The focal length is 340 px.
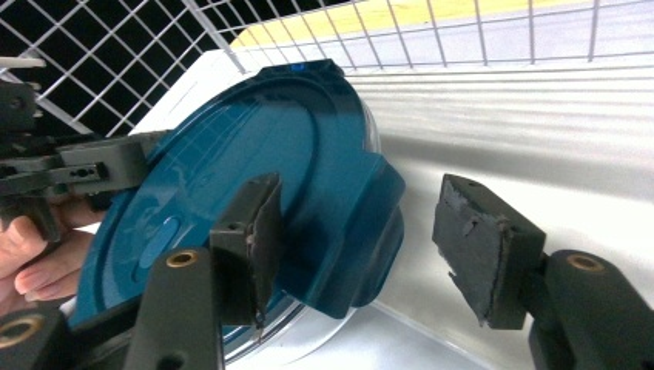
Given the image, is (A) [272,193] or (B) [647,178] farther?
(B) [647,178]

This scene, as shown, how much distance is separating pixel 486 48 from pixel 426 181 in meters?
0.106

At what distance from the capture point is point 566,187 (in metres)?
0.137

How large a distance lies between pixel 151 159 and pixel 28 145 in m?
0.091

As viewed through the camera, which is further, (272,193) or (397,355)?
(397,355)

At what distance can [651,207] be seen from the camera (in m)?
0.119

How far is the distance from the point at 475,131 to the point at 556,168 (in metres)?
0.044

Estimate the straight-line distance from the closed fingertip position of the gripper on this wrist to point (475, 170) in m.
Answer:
0.083

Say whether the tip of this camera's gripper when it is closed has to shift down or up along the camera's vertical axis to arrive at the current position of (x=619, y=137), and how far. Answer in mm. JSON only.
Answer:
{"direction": "up", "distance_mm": 26}

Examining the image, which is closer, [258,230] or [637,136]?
[258,230]

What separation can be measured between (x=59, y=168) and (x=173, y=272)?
0.161 meters

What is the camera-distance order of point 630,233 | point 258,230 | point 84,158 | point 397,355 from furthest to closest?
1. point 84,158
2. point 397,355
3. point 630,233
4. point 258,230

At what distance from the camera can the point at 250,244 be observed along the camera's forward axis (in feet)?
0.228

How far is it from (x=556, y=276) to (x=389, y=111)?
16.9 cm

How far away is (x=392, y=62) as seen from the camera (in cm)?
25.2

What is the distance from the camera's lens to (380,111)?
22.4 cm

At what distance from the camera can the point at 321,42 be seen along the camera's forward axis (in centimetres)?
33.3

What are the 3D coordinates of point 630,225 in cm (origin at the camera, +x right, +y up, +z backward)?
(10.9, -1.5, -11.9)

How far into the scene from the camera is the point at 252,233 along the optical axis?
0.070 meters

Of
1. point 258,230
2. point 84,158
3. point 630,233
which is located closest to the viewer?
point 258,230

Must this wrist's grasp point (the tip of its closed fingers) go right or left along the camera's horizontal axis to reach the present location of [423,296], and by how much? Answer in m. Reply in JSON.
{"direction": "right", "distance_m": 0.032}

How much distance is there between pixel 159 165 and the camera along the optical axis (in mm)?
201

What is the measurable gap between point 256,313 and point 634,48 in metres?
0.208

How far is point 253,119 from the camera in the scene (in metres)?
0.178

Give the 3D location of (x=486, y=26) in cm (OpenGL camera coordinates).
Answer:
(10.9, 10.8, -22.7)

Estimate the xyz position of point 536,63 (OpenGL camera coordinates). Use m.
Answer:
(0.115, 0.066, -0.183)

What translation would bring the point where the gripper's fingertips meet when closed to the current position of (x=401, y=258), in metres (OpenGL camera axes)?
(0.026, -0.028, -0.044)
